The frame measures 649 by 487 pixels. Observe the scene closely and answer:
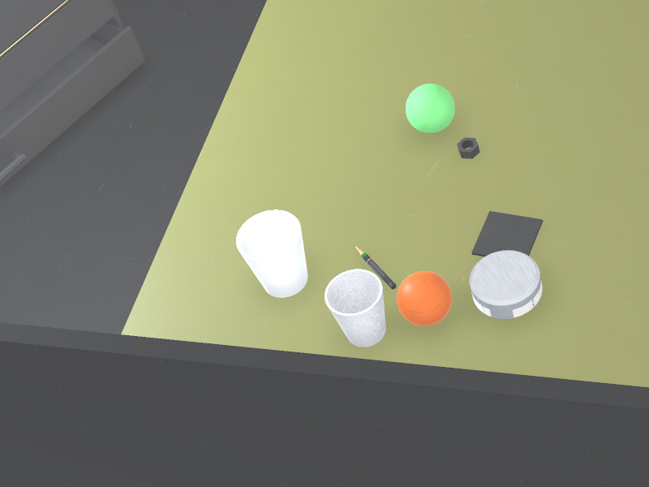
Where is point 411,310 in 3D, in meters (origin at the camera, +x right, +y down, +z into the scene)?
(0.104, 0.080, 1.741)

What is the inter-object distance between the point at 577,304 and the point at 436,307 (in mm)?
170

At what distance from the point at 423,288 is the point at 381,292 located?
0.05 meters

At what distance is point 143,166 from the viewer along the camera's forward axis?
3.01 metres

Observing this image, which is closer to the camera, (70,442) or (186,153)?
(70,442)

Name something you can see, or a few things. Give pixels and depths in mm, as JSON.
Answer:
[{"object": "ball", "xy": [424, 299], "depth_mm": 1733}]

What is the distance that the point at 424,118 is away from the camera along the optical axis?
194.8 cm

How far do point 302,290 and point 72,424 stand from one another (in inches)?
19.98

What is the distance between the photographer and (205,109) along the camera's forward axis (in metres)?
3.08

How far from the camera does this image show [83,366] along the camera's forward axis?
132.1 cm

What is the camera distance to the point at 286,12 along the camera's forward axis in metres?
2.23

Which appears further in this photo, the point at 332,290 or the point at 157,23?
the point at 157,23

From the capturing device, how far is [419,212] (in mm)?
1904

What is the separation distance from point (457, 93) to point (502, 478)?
864 millimetres

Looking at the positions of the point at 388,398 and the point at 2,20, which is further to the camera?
the point at 2,20

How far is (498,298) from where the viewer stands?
173.9 centimetres

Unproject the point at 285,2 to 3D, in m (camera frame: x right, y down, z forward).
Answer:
(-0.059, -0.369, 2.245)

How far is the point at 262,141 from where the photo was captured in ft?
6.75
